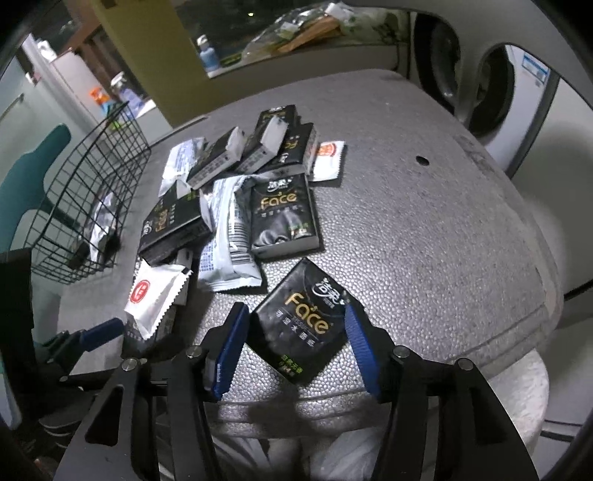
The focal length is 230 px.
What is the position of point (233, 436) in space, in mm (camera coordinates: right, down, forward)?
(-45, 138, 121)

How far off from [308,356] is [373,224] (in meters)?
0.113

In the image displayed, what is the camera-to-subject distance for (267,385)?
0.444ft

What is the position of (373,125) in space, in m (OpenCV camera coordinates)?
(0.094, -0.147, 0.230)

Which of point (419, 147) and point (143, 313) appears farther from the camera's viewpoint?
point (419, 147)

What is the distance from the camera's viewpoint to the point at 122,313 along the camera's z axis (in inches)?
8.05

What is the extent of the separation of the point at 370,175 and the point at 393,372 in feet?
0.574

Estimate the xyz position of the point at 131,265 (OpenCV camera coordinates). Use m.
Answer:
(-0.203, 0.021, 0.231)

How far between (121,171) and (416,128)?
0.538m

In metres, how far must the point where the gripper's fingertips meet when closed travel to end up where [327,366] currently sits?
0.044

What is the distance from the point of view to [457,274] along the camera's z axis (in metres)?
0.135

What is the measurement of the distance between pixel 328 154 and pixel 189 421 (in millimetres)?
224

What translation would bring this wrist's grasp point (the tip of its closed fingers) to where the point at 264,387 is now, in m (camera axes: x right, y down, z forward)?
(-0.022, 0.059, 0.006)

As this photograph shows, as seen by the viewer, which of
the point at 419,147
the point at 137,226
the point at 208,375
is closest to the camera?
the point at 208,375

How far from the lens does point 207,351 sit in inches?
2.99

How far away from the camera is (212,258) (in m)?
0.162

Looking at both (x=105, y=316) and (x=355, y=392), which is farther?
(x=105, y=316)

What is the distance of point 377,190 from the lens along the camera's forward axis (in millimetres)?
186

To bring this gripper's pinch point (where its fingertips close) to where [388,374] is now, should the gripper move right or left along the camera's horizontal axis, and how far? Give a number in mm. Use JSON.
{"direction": "right", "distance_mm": 32}

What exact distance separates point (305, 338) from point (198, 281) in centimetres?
10.2

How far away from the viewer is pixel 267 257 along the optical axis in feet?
0.571

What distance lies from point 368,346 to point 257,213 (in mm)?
130

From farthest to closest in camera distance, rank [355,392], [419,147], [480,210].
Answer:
[419,147] → [480,210] → [355,392]

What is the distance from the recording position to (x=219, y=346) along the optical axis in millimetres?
80

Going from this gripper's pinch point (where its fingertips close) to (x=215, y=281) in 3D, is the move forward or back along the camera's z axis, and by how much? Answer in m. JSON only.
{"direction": "forward", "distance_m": 0.037}

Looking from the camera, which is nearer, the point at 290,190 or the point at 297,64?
the point at 290,190

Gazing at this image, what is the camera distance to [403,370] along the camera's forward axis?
2.51 inches
